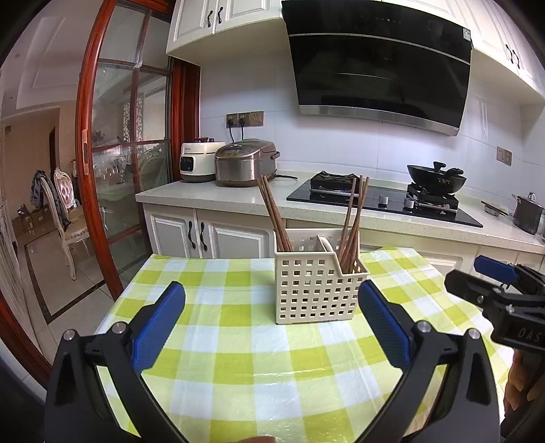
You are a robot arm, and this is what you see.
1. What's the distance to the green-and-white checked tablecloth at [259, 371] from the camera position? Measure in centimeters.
Estimated at 24.4cm.
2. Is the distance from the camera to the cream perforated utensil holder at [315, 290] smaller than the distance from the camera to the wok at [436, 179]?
Yes.
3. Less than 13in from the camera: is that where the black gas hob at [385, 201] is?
No.
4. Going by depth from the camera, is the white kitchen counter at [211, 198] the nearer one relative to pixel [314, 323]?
No.
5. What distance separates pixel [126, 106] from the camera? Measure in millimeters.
Around 843mm.
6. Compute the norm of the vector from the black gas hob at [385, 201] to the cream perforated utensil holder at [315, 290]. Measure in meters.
Roughly 0.505m in a straight line.
